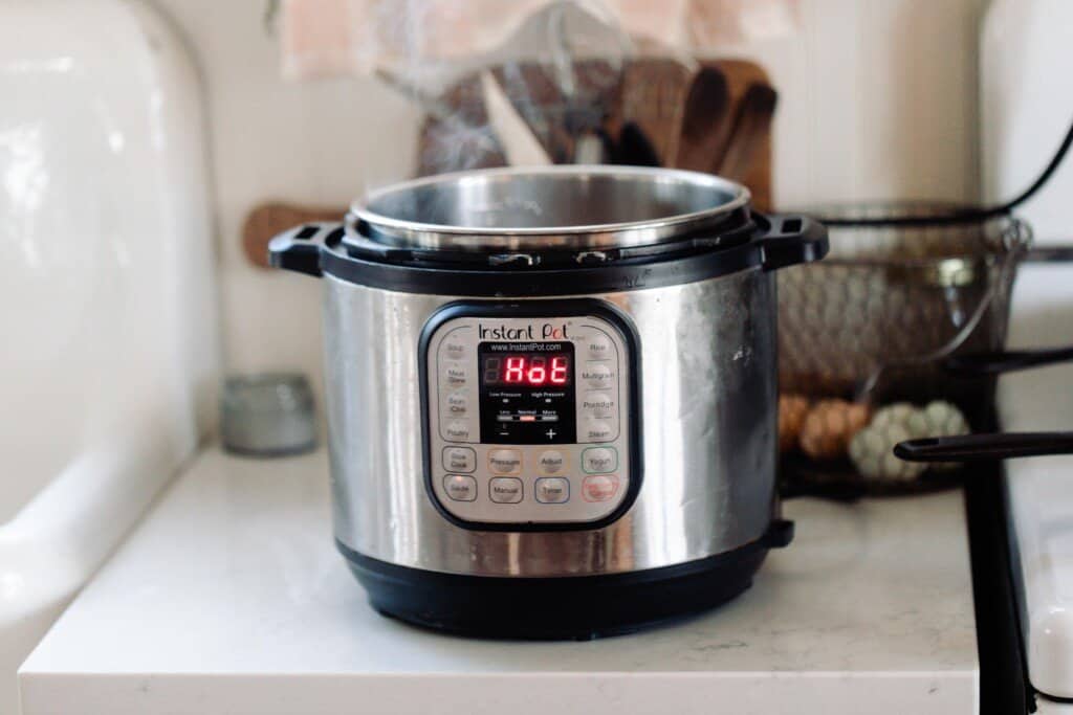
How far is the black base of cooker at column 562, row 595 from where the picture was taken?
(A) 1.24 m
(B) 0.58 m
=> (A)
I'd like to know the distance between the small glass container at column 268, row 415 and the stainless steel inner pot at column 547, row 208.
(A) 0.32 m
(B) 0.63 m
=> (A)
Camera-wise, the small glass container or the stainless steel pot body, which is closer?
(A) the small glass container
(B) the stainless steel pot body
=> (B)
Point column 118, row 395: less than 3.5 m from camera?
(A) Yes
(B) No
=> (A)
